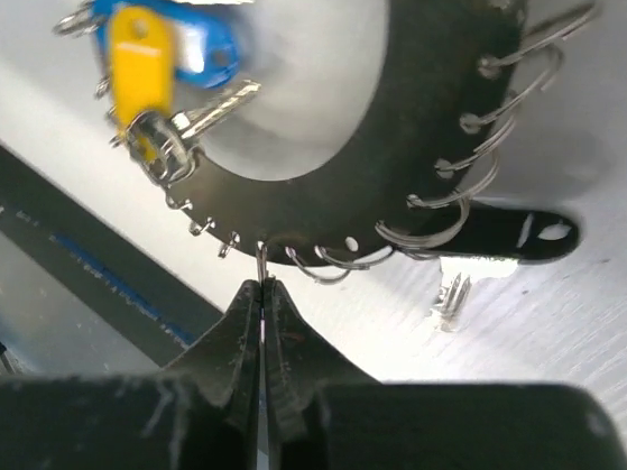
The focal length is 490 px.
(1) Need depth of pixel (448, 22) from the camera. In mm, please.
Solution: Approximately 107 mm
(2) How far from the camera would you say pixel (405, 116) is in mm?
Solution: Approximately 119 mm
(3) How far away does pixel (402, 37) sit from the point where this was shot in mm?
Solution: Approximately 113 mm
(4) what depth is pixel (390, 359) at
In mm, please.
Solution: Approximately 200 mm
(5) Looking at this photo, what's the depth of pixel (35, 85) in mm?
Solution: Approximately 230 mm
(6) Need the closer of pixel (452, 451) and pixel (514, 284) to the camera.
Solution: Pixel (452, 451)
